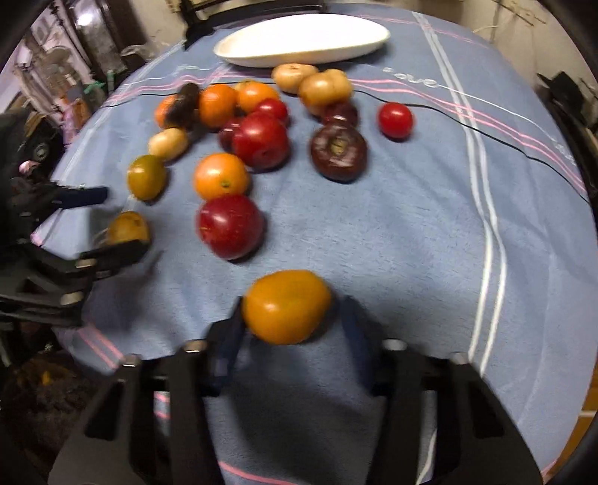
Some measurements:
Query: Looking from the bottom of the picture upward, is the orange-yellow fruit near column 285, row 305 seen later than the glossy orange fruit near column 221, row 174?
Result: no
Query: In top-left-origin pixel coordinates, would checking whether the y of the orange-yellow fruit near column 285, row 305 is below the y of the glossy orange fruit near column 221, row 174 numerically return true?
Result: no
